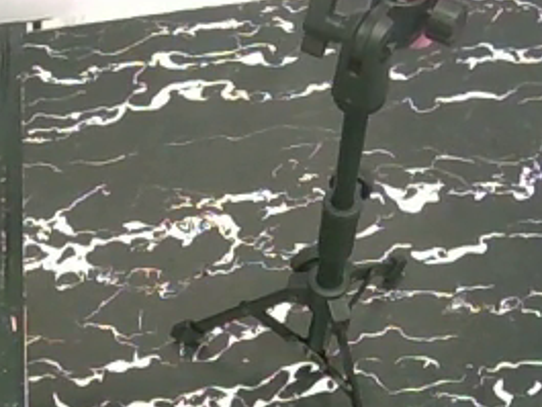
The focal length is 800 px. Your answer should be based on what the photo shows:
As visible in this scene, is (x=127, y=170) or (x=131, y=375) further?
(x=127, y=170)

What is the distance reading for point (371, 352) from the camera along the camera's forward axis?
534 millimetres

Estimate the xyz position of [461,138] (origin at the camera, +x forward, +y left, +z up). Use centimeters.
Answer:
(65.0, -14.3, 4.7)

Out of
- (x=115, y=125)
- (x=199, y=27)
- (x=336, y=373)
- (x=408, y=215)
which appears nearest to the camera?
(x=336, y=373)

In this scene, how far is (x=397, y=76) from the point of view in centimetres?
68.8

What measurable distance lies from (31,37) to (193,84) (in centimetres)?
16.0

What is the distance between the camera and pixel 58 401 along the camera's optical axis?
0.504 meters

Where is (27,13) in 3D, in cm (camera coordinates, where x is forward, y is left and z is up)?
(77.6, 23.4, 18.1)

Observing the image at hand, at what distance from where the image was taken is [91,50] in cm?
70.9

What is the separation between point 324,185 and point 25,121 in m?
0.249

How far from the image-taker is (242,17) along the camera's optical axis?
2.409 feet

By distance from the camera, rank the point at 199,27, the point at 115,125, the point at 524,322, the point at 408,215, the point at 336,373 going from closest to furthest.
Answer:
the point at 336,373 → the point at 524,322 → the point at 408,215 → the point at 115,125 → the point at 199,27

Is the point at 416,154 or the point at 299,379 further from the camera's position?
the point at 416,154

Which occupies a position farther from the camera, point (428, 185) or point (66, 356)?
point (428, 185)

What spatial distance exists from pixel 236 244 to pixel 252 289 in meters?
0.040

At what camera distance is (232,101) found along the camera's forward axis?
67.2cm

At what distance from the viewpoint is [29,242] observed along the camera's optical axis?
58.3cm

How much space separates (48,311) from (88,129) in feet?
0.561

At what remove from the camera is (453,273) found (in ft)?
1.884

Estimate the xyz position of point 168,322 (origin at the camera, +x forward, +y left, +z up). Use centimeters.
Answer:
(54.4, 7.0, -8.1)

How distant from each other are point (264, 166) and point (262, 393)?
190mm

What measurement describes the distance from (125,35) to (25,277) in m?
0.256

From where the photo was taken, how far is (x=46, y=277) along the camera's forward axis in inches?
22.23
